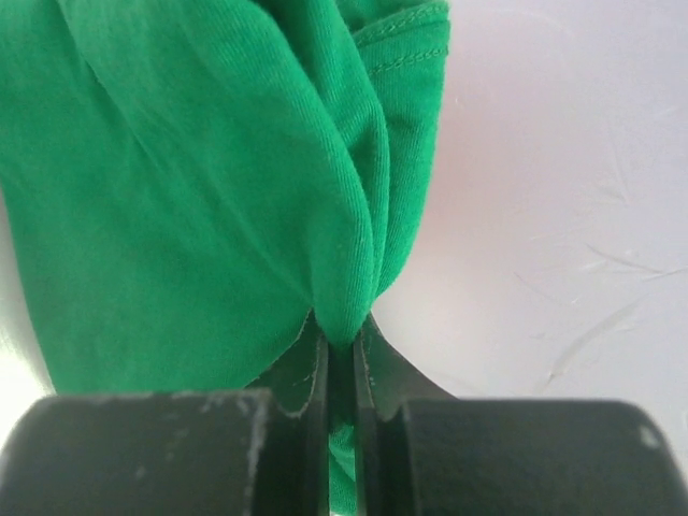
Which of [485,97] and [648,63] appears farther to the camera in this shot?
[485,97]

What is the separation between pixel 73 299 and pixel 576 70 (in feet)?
1.163

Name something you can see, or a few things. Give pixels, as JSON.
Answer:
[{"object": "green cloth", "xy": [204, 183]}]

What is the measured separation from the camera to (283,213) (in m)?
0.134

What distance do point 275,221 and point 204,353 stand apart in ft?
0.264

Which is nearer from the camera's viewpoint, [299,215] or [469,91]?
[299,215]

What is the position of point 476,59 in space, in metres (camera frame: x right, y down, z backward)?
(0.103, -0.162, -0.332)

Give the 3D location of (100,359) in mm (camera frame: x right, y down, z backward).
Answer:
(-132, 51, -226)

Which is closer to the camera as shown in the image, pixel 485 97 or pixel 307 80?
pixel 307 80

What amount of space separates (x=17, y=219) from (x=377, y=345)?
0.243 meters

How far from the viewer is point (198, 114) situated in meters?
0.137

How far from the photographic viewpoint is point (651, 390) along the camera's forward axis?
340 mm

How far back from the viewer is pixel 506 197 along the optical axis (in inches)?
14.02

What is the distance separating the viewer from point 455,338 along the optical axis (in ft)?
1.439

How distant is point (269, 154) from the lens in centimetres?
12.9

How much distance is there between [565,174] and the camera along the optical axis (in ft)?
1.058

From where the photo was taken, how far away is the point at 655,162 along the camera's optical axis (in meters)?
0.286
